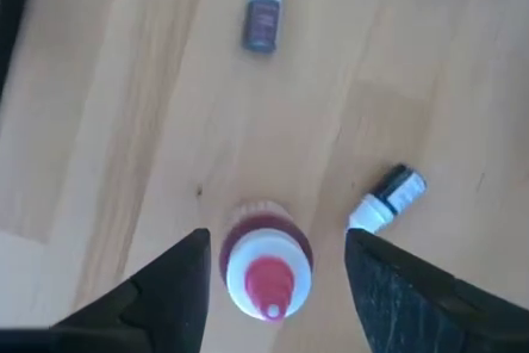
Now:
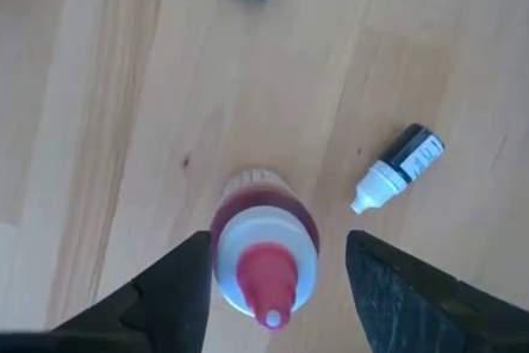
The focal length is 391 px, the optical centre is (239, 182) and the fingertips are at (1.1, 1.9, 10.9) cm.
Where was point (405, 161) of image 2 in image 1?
[392, 196]
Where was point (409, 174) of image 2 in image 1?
[395, 207]
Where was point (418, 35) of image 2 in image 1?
[403, 91]
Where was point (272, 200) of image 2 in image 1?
[274, 224]
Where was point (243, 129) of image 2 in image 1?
[250, 164]
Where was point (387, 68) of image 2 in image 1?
[376, 116]
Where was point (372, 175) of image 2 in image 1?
[363, 206]
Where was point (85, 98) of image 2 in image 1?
[113, 133]
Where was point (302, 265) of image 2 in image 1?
[299, 277]
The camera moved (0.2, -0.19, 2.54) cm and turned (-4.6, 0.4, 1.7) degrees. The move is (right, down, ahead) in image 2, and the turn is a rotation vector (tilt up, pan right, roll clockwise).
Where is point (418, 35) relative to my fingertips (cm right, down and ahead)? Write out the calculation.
In image 1: (403, 91)
Lens distortion: small
Corrected for the turn = (403, 91) rotated by (4.6, -0.4, -1.7) degrees = (400, 53)
Parallax in x = 400 − 418 = -18 px
Pixels from centre = 400 − 239 = 161 px
Depth = (focal length × move right − pixels from centre × move ahead) ÷ parallax = (391 × 0.2 − 161 × 2.54) ÷ (-18) = (78.2 − 408.94) ÷ (-18) = -330.74 ÷ (-18) = 18.4 cm
Right of the camera = (x − centre x) × depth ÷ focal length = (418 − 239) × 18.4 ÷ 391 = 8.4 cm
Down from the camera = (y − centre y) × depth ÷ focal length = (35 − 182) × 18.4 ÷ 391 = -6.9 cm
Offset = (right, down, depth) − fingertips = (8.4, -6.9, 18.4) − (1.1, 1.9, 10.9) = (7.3, -8.8, 7.5) cm
Between the fingers? no
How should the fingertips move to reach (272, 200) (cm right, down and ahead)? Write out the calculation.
In image 1: (274, 224)
Lens distortion: small
Corrected for the turn = (274, 224) rotated by (4.6, -0.4, -1.7) degrees = (272, 191)
Parallax in y = 191 − 200 = -9 px, too small to triangulate
Depth ≈ 11.2 cm
Right of the camera = (x − centre x) × depth ÷ focal length = (272 − 239) × 11.2 ÷ 391 = 0.9 cm
Down from the camera = (y − centre y) × depth ÷ focal length = (200 − 182) × 11.2 ÷ 391 = 0.5 cm
Offset = (right, down, depth) − fingertips = (0.9, 0.5, 11.2) − (1.1, 1.9, 10.9) = (-0.2, -1.4, 0.3) cm
Between the fingers? maybe
